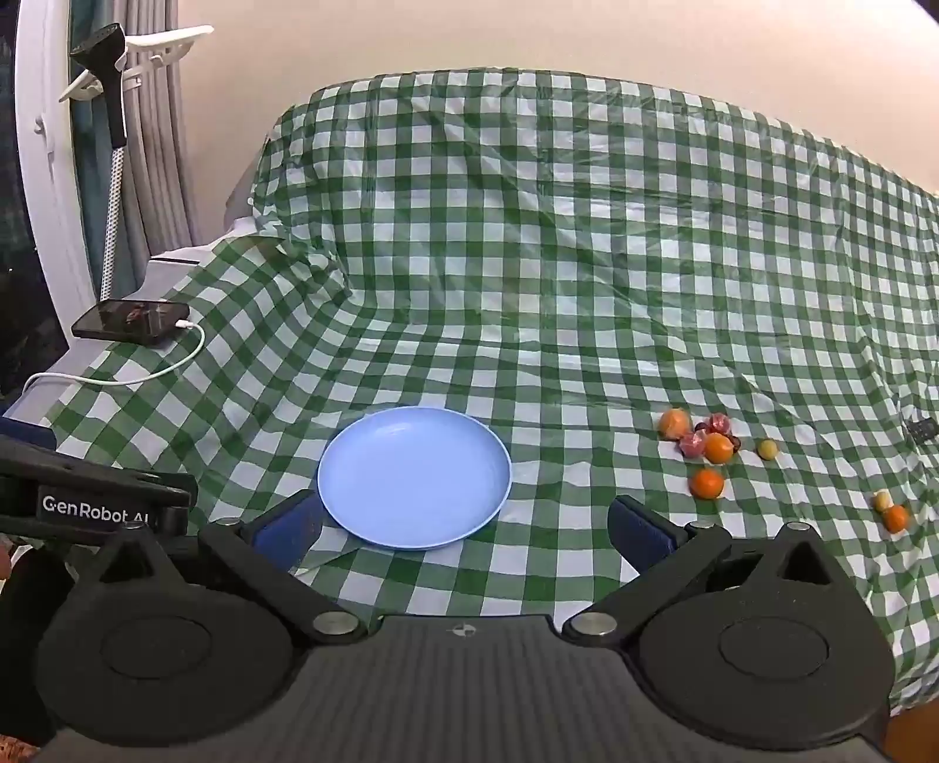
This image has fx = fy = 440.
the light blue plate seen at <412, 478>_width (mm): 200
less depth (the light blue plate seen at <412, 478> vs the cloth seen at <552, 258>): light blue plate
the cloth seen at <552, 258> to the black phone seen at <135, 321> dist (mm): 620
